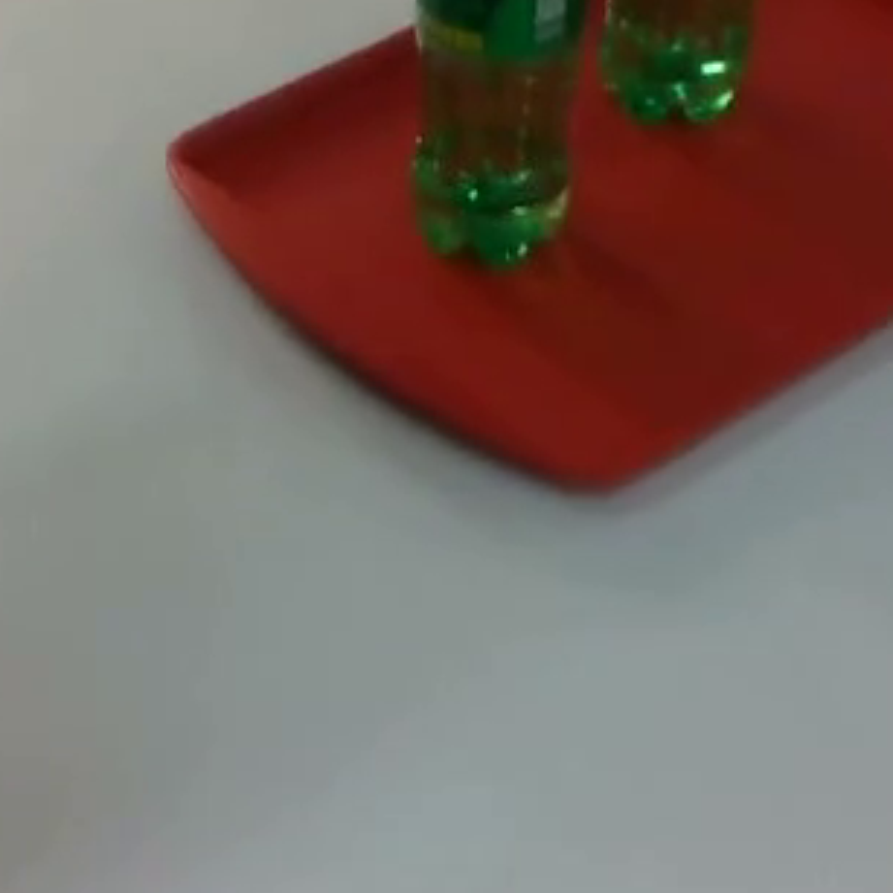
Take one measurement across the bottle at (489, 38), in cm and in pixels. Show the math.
Physical size ≈ 5.7 cm
Endpoints: (420, 37), (580, 41)
Size in the image = √((580 − 420)² + (41 − 37)²) = 160 px
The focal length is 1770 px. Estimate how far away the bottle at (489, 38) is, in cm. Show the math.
Distance = focal length × physical size ÷ size in the image = 1770 × 5.7 ÷ 160 = 63.1 cm
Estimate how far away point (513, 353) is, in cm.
65.7
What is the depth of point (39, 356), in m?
0.663
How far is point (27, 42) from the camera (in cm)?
80.5
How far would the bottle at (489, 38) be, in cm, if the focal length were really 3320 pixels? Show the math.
Distance = focal length × physical size ÷ size in the image = 3320 × 5.7 ÷ 160 = 118.3 cm
